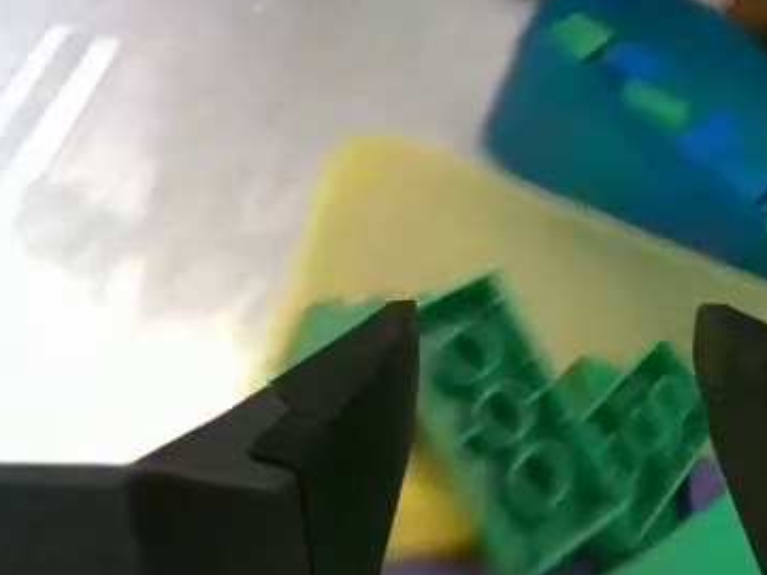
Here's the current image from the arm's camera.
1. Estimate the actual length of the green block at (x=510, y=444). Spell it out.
six centimetres
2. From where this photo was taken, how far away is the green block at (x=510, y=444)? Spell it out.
sixteen centimetres
